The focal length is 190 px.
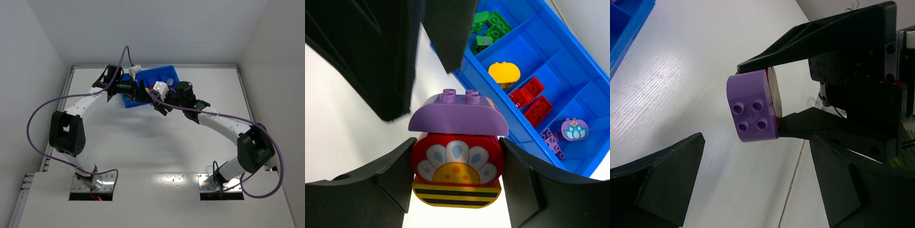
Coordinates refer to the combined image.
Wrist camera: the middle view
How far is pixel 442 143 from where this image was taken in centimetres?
11.7

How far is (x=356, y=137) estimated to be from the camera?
28.9 cm

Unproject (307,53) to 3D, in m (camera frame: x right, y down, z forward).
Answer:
(-0.246, -0.101, 0.298)

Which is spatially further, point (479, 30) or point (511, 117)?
point (479, 30)

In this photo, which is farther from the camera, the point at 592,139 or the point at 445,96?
the point at 592,139

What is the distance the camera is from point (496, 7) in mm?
402

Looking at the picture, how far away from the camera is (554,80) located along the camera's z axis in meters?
0.40

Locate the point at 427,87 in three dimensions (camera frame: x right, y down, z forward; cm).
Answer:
(-6.0, -5.1, 33.5)

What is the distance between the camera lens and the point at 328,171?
0.27 m

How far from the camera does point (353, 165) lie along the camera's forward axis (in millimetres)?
280

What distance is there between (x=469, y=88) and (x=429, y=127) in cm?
23.8

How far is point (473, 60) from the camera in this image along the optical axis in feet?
0.90

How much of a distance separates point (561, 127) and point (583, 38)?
0.946 feet

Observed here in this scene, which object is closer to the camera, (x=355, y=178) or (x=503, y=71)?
(x=355, y=178)

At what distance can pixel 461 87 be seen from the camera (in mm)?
352

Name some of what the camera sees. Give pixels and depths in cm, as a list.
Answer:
- red flower-printed brick (456, 159): 12.0 cm
- purple rounded brick (457, 114): 11.2 cm

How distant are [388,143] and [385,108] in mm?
244

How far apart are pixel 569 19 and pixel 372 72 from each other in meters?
0.57
